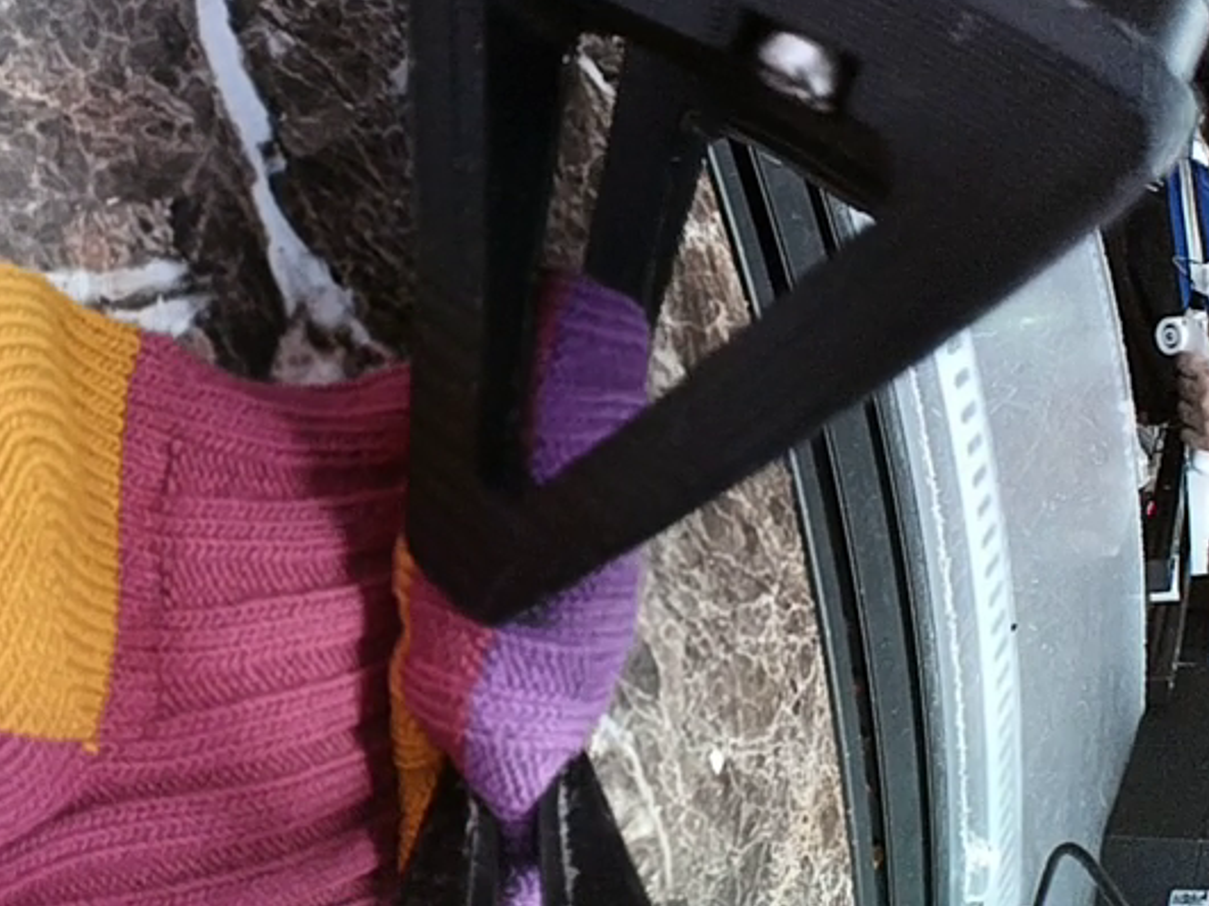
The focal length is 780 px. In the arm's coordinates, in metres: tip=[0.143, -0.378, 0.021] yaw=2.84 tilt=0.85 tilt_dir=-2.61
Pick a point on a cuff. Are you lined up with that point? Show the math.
Cuff: pixel (552, 663)
Spot straight below the gripper: (468, 760)
Gap right in the picture ≈ -0.007 m (measured parallel to the ground, though from here the point appears right of the landing spot)
Gap up in the picture ≈ 0.019 m
Picture right, in the arm's axes = (cos(yaw), sin(yaw)) = (cos(2.84), sin(2.84)) = (-0.955, 0.297)
Picture up, in the arm's axes = (-sin(yaw), cos(yaw)) = (-0.297, -0.955)
Move = gap right × picture right + gap up × picture up = -0.007 × (-0.955, 0.297) + 0.019 × (-0.297, -0.955) = (0.001, -0.020) m
Target = tip + move = (0.143, -0.378) + (0.001, -0.020) = (0.144, -0.398) m
Length of the move = √(0.001² + (-0.020)²) = 0.02002 m
Lined up (within 0.02 m)? 0.02002 ≥ 0.02, so no
